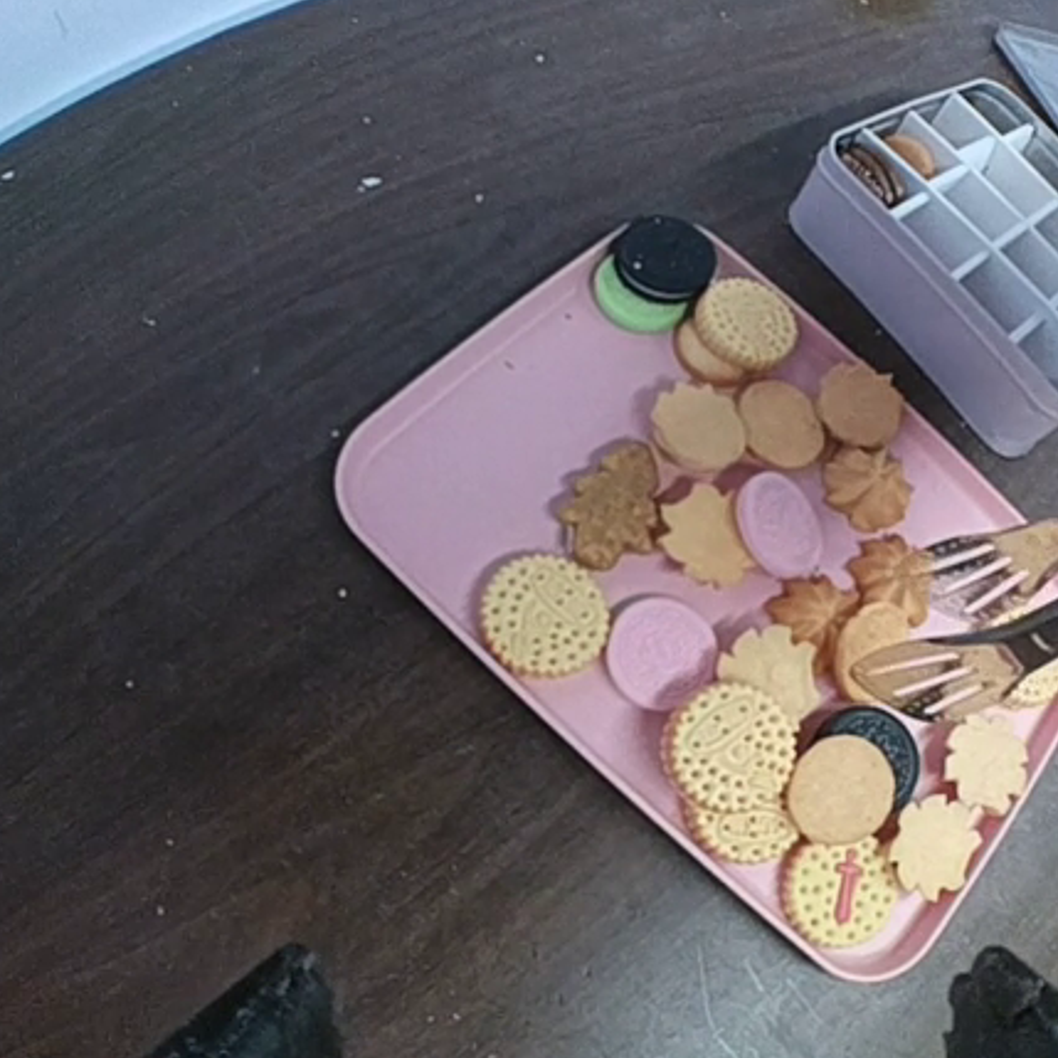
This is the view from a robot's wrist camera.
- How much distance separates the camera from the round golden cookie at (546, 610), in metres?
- About 0.305 m
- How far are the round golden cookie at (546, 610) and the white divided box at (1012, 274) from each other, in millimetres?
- About 277 mm
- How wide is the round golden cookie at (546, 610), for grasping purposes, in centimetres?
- About 4.7 cm
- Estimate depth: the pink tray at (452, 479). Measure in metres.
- About 0.324 m
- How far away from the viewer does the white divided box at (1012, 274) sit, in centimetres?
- About 36.3 cm
